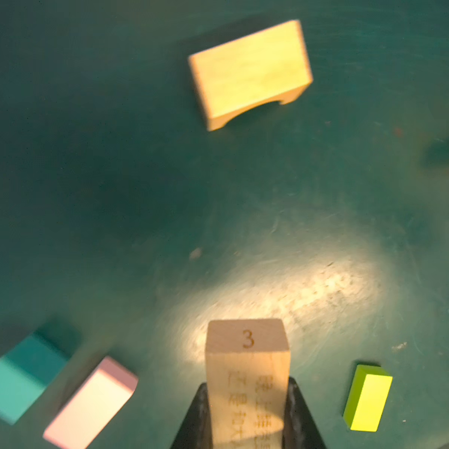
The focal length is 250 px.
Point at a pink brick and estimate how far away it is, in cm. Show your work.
Pixel: (104, 391)
Edges: (74, 394), (107, 422)
Span in the image = sqrt((107 - 74)^2 + (422 - 394)^2) = 43 px
Actual span ≈ 3.0 cm
Depth = focal length * actual span / span in the image = 250 * 3.0 / 43 = 17.4 cm
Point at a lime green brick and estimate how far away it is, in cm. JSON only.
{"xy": [372, 379], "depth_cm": 20.4}
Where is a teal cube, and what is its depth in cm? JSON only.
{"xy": [22, 373], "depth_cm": 14.8}
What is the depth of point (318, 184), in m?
0.179
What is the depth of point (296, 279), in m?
0.190
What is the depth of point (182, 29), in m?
0.148
